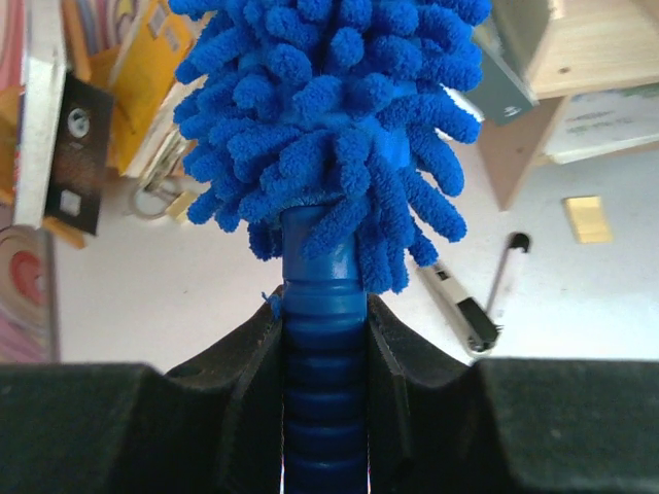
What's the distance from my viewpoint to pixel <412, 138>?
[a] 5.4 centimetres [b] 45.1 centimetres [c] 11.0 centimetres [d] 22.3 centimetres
c
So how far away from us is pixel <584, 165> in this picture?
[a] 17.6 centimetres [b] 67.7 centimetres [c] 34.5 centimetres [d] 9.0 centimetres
b
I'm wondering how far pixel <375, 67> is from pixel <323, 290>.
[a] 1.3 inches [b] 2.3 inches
b
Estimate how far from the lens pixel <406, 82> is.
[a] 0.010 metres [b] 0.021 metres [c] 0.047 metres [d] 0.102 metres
d
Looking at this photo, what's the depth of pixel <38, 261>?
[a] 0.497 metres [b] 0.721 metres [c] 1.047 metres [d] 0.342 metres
b
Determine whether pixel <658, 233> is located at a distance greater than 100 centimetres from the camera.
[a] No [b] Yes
a
